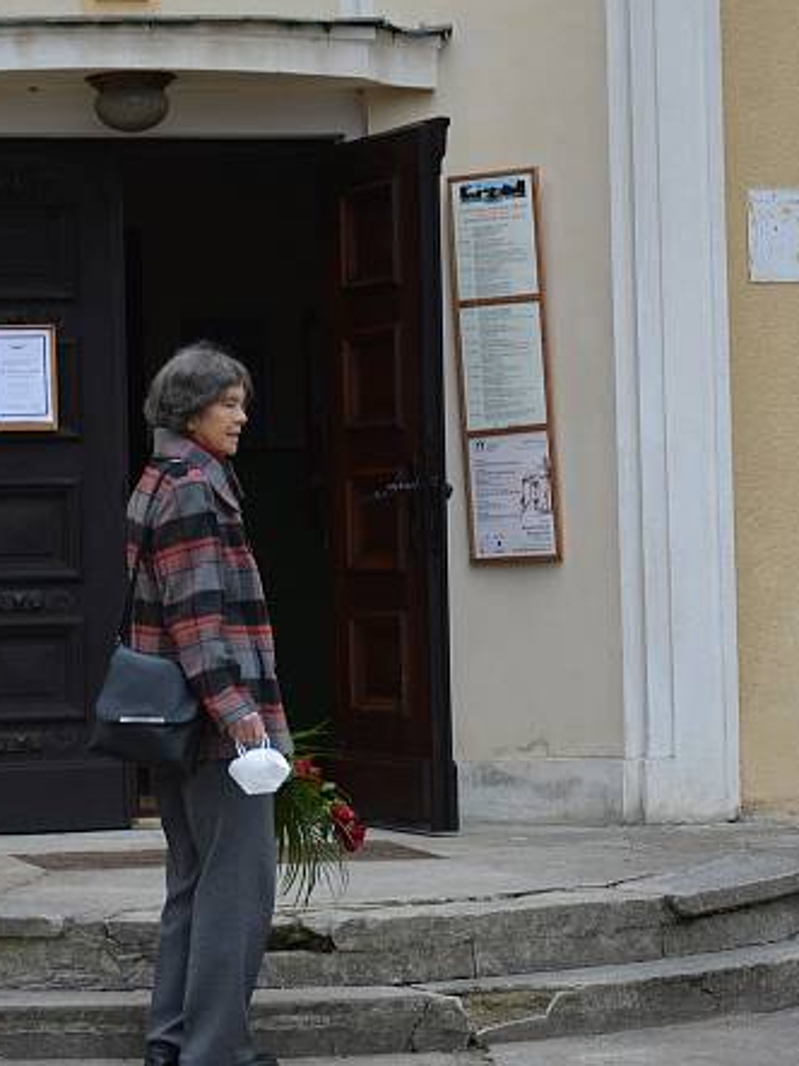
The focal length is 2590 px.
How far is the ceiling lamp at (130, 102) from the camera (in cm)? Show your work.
Edge pixels: (86, 81), (173, 81)
True size ≈ 32.1 cm
Size in pixels = 173 - 86 = 87 px
Distance from the camera = focal length · true size / size in pixels = 2590 · 32.1 / 87 = 955.6 cm
